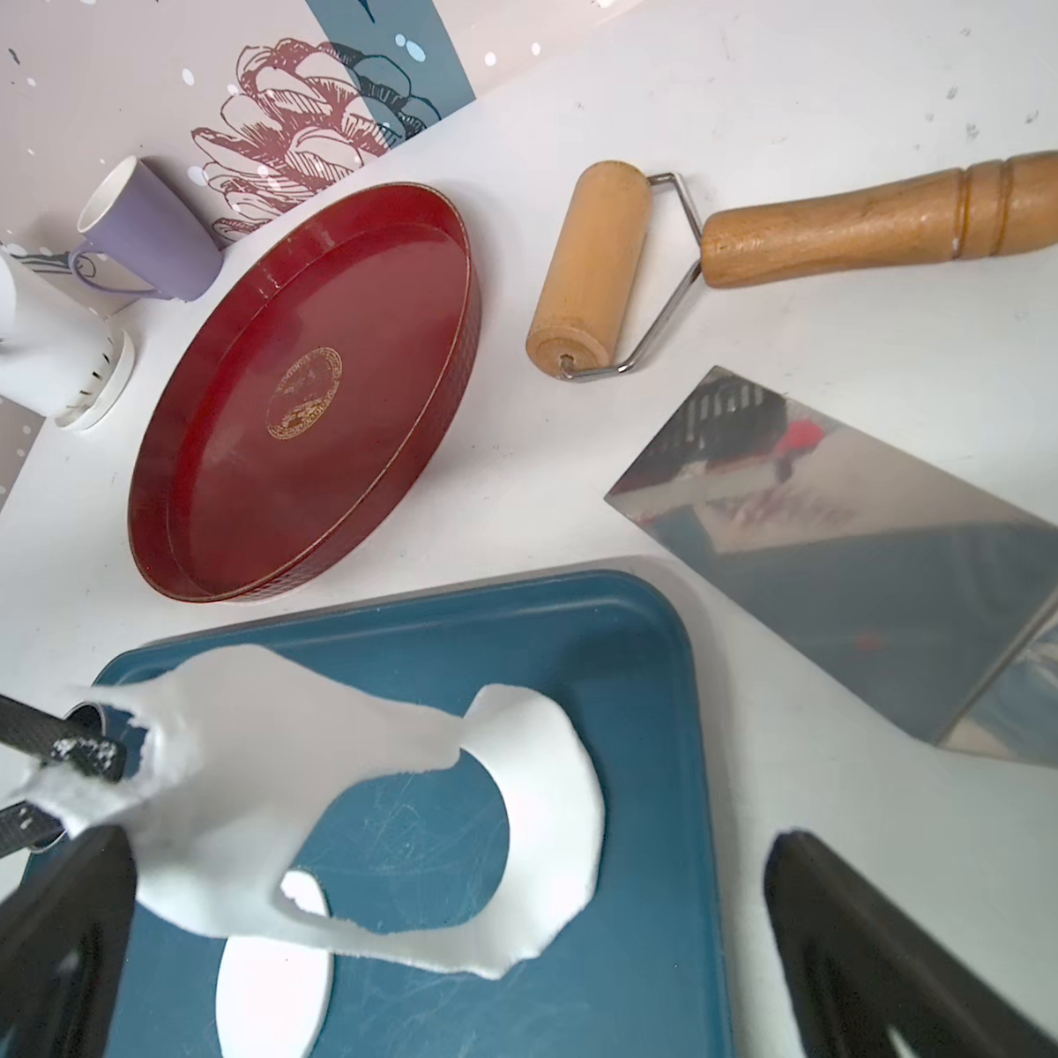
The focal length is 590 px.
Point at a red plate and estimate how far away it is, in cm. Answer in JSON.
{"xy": [316, 387], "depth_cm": 40.9}
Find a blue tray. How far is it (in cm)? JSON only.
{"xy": [404, 853], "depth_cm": 23.2}
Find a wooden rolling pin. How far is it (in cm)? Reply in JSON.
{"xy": [997, 207], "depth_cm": 19.4}
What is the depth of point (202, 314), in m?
0.58
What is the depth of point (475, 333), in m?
0.34
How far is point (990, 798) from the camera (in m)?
0.16
